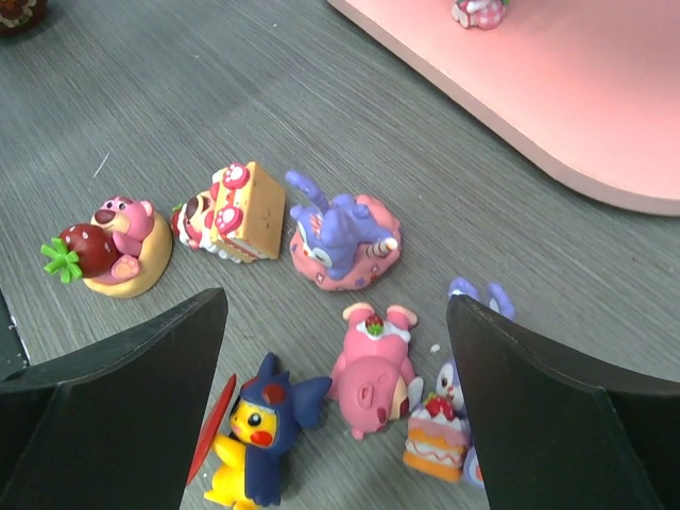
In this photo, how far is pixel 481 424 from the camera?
11.5cm

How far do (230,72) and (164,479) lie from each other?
0.319m

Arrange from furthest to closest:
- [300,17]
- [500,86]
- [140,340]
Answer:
[300,17] > [500,86] > [140,340]

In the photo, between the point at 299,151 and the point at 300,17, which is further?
the point at 300,17

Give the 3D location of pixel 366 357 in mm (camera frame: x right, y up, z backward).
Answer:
(11, -48, -195)

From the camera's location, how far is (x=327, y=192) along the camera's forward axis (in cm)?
27.3

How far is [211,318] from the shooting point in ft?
0.450

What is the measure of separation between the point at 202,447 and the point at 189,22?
36.8cm

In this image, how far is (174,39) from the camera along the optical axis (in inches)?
14.64

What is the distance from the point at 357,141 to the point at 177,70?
0.182 m

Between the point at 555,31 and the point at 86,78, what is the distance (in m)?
0.379

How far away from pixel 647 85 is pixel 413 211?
151 mm

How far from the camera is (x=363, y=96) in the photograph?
0.306 m

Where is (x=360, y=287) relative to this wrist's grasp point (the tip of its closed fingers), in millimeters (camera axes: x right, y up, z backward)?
(13, 0, -79)

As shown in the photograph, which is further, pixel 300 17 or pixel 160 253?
pixel 300 17

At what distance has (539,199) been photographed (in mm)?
248

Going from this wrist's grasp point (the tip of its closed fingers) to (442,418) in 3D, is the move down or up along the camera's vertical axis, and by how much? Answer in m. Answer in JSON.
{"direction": "down", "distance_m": 0.049}

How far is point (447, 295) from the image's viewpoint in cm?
23.1

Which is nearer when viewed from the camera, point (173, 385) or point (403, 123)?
point (173, 385)

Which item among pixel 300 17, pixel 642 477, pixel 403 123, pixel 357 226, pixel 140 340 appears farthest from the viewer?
pixel 300 17

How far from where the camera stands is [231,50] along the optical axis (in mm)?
353

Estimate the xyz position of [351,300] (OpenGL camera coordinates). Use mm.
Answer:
(5, -26, -238)

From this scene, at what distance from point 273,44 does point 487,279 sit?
26.3 cm

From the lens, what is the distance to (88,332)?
25.4 cm

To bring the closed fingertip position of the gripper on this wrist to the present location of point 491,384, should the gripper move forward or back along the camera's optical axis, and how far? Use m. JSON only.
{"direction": "back", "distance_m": 0.042}

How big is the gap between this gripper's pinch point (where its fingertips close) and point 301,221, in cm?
6.5

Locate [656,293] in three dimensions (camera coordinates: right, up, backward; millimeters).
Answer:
(164, -20, -214)
